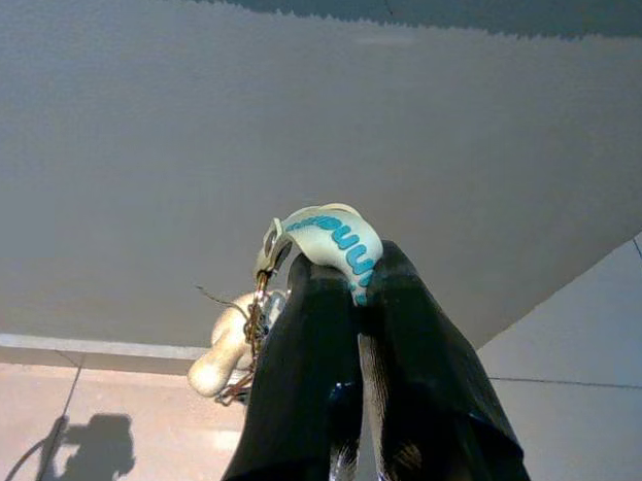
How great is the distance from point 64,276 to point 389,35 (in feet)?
1.36

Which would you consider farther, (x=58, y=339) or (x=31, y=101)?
(x=58, y=339)

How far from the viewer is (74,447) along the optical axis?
24.47 inches

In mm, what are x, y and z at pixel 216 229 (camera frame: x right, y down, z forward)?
(-90, -9, 356)

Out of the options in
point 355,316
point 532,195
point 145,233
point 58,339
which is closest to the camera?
point 355,316

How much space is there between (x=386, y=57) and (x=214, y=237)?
8.55 inches

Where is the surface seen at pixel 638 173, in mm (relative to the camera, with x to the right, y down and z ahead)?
(214, -45, 281)

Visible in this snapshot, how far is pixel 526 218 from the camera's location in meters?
0.33

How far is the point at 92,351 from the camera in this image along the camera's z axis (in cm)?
61.4

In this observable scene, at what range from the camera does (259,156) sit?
283 millimetres

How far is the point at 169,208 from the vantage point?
33.6 centimetres

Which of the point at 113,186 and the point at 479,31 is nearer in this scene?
the point at 479,31

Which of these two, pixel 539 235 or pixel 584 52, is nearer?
pixel 584 52

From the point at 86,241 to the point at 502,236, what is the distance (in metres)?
0.37

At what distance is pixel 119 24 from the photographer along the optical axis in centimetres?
21.0

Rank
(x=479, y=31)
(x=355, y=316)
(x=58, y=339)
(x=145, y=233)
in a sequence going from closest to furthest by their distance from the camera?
(x=355, y=316), (x=479, y=31), (x=145, y=233), (x=58, y=339)

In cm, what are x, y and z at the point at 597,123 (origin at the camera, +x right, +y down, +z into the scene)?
(16.5, -7.0, 24.8)

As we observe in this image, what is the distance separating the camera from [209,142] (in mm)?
276

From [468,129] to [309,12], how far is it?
119mm

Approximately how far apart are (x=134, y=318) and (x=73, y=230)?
20.0cm

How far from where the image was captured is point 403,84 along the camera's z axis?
0.23 m

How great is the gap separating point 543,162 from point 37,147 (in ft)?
1.14

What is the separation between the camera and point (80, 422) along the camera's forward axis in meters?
0.64
